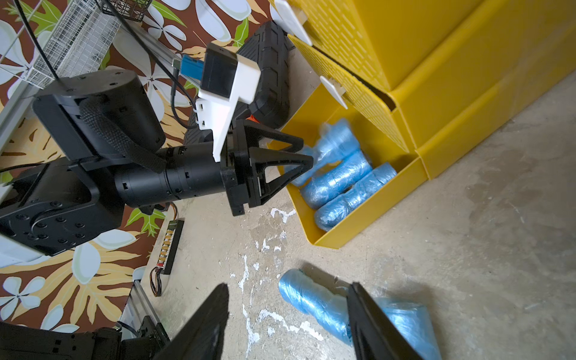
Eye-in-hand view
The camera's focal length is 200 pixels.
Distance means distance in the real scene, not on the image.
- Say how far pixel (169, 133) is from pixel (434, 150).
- 0.833 m.
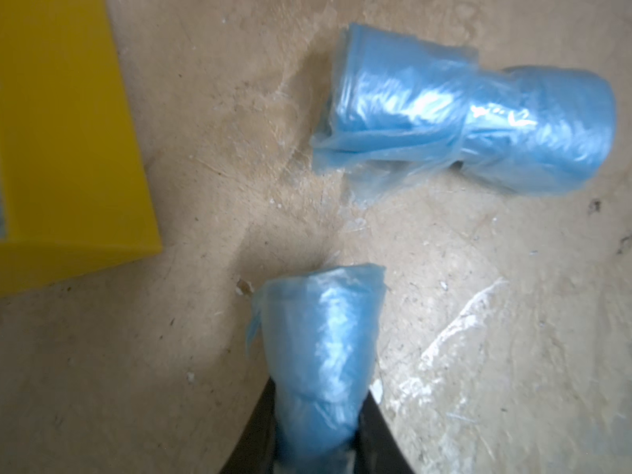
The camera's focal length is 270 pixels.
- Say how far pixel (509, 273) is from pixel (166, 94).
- 0.168 m.
